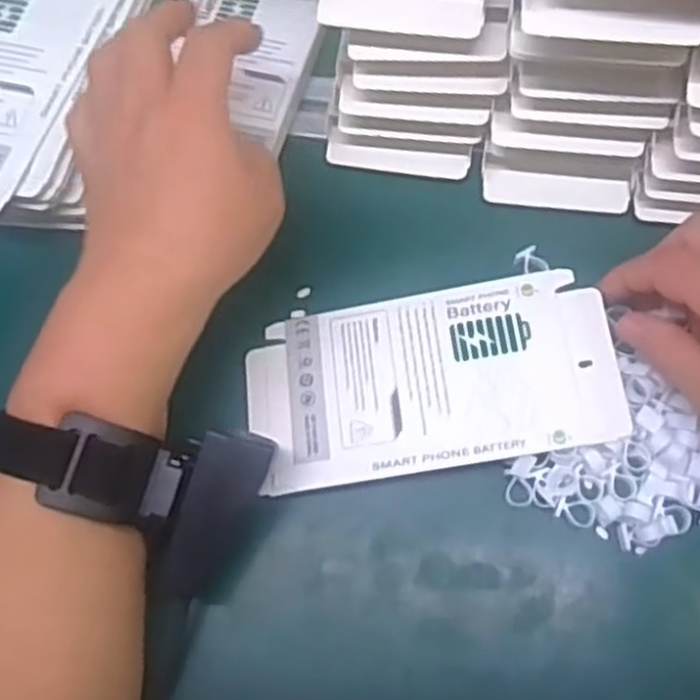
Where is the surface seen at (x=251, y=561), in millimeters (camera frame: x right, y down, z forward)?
(-44, 95, 346)

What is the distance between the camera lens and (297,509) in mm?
352

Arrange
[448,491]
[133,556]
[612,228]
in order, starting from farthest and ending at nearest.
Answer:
[612,228] > [448,491] > [133,556]

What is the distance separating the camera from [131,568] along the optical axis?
1.030 feet

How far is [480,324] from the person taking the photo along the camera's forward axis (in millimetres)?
362

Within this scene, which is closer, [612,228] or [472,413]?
[472,413]

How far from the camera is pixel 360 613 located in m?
0.336

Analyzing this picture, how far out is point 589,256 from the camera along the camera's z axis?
1.234ft

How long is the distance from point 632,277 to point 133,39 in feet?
0.793

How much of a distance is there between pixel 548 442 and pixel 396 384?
0.076 metres

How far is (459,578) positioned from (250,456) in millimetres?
108

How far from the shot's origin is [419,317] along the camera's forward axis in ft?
1.217

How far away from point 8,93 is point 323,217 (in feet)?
0.544

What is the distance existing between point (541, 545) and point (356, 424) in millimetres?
101

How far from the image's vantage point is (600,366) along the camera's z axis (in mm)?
344

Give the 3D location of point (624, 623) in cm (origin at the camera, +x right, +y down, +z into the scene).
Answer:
(12.1, 12.1, 32.5)

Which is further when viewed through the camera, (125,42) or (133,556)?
(125,42)

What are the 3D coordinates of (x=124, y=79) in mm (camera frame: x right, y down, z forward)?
(-94, -114, 342)

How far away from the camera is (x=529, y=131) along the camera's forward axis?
37.7 cm

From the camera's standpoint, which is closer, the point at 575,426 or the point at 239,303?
the point at 575,426

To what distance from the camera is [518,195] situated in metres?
0.394

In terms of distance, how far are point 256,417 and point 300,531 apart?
0.187ft

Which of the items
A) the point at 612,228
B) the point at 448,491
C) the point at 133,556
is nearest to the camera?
the point at 133,556
